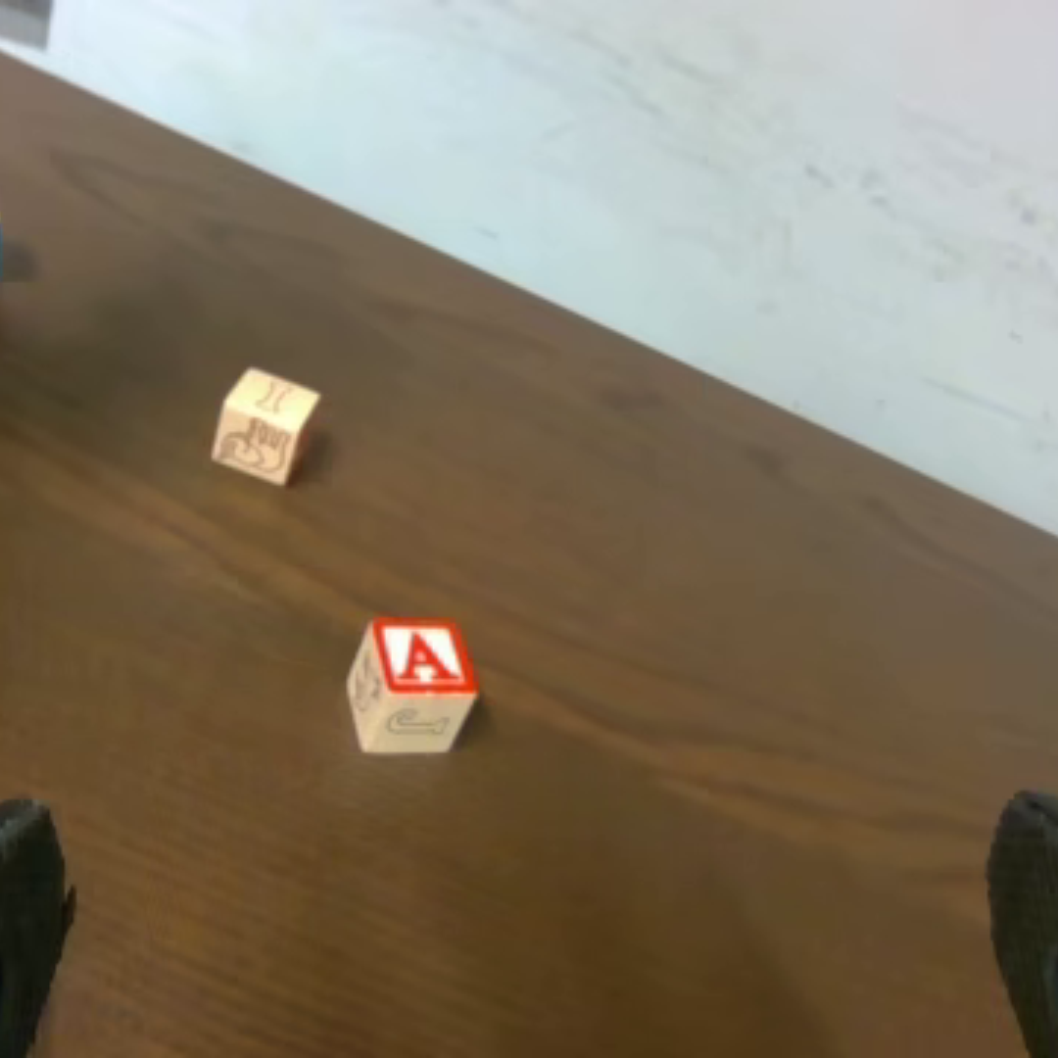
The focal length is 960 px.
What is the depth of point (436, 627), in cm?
30.7
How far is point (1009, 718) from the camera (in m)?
0.44
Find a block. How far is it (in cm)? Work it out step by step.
Position in the image: (412, 671)
Edge pixels: (412, 621), (412, 753)
Span in the image = 753 - 621 = 132 px
True span ≈ 4.1 cm
Distance from the camera = focal length · true span / span in the image = 960 · 4.1 / 132 = 29.8 cm
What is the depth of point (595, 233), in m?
0.60
